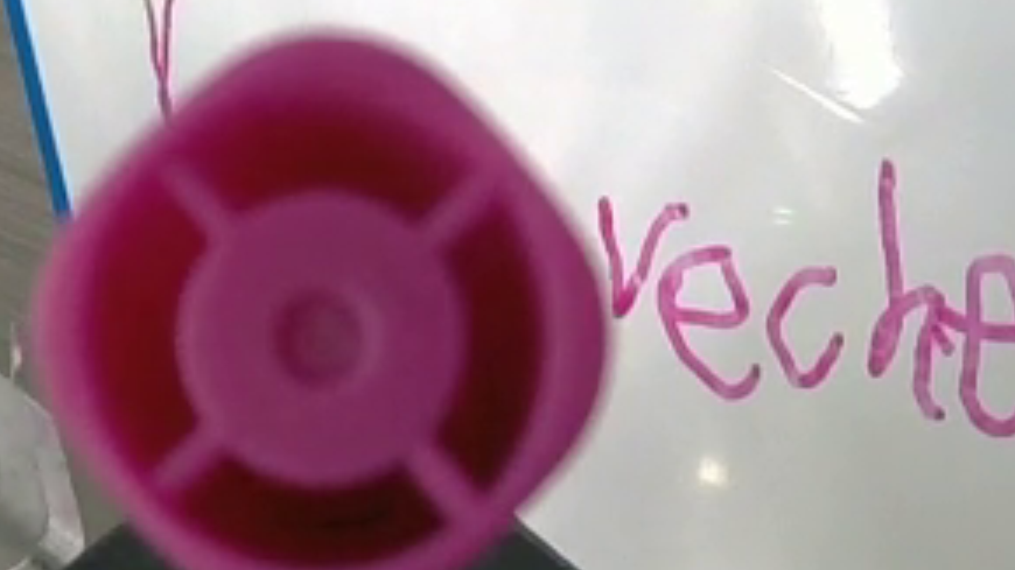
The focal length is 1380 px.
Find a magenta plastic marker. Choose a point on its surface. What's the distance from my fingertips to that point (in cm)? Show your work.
Where the fingertips would meet: pixel (341, 429), depth ≈ 14.9 cm
Magenta plastic marker: pixel (327, 333), depth ≈ 6.1 cm
Forward = object depth - fingertip depth = 6.1 - 14.9 = -8.8 cm
Right of the fingertips ≈ 0.1 cm
Down from the fingertips ≈ -1.5 cm
Total distance = √(forward² + right² + down²) = √((-8.8)² + 0.1² + (-1.5)²) = 8.9 cm
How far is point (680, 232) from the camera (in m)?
0.217
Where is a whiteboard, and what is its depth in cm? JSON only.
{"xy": [1002, 117], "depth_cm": 18.0}
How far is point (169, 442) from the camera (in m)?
0.063
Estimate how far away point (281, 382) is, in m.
0.061
